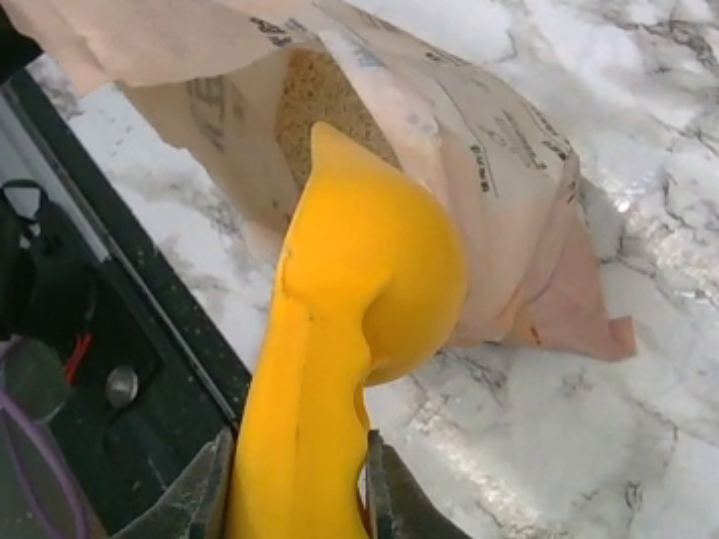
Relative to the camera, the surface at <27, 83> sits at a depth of 71.6 cm.
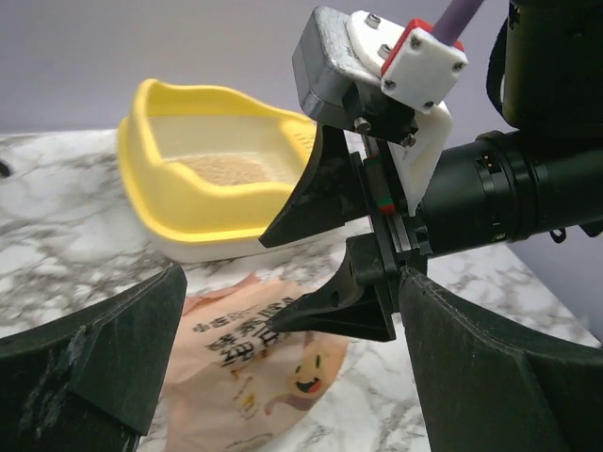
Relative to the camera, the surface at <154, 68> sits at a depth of 62.7 cm.
